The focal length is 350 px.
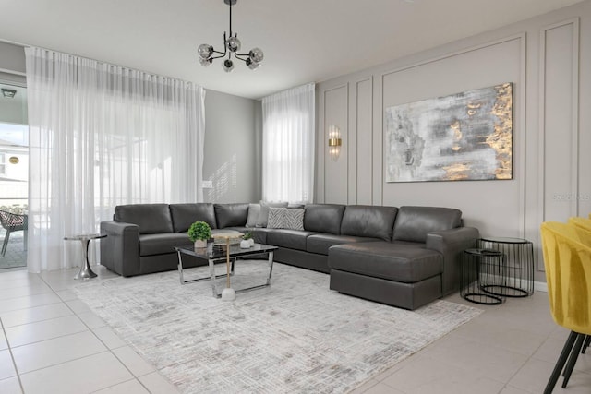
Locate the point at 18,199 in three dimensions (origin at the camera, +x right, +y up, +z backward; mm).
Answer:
(-3782, -38, -4840)

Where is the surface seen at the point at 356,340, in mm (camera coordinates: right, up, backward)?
(429, -1007, -2475)

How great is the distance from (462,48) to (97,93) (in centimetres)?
496

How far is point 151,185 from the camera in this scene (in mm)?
5652

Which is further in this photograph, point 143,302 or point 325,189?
point 325,189

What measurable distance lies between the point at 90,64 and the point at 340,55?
352cm

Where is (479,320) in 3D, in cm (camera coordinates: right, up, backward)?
(150, -101, -289)

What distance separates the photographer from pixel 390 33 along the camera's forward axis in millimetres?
4160

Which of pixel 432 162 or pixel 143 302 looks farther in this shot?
pixel 432 162

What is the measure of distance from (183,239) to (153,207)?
2.89 ft

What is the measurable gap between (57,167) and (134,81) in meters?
1.70

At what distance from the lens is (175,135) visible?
5.91 m

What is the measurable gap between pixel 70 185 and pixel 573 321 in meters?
5.43

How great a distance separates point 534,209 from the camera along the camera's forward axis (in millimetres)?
3789

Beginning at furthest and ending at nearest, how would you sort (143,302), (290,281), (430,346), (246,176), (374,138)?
(246,176), (374,138), (290,281), (143,302), (430,346)

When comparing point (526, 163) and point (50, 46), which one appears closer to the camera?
point (526, 163)

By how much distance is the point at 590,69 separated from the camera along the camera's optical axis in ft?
11.3

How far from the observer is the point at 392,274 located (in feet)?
10.5

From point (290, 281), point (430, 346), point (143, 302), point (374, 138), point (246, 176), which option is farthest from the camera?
point (246, 176)

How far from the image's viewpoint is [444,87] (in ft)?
14.7

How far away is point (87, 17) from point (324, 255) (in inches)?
149

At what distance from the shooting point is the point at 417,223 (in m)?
4.27

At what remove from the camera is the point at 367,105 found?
210 inches
